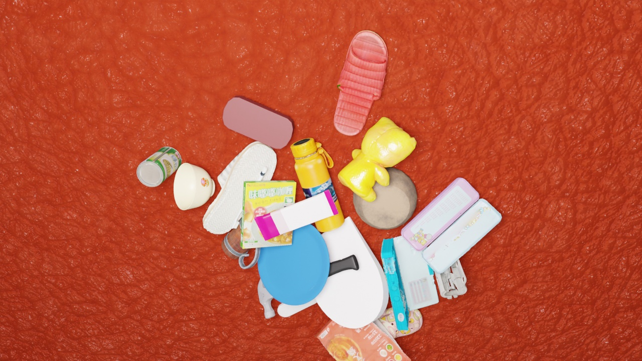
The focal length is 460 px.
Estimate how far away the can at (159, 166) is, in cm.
114.0
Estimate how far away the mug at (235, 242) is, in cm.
121.1
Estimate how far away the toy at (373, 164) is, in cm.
107.6
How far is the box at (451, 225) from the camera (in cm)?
114.3
